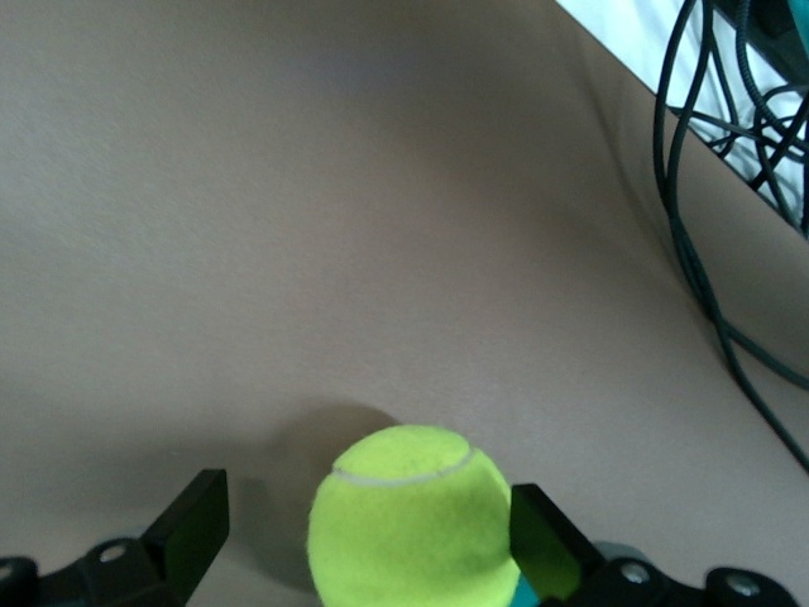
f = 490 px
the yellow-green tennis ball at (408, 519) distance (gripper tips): 1.1 in.
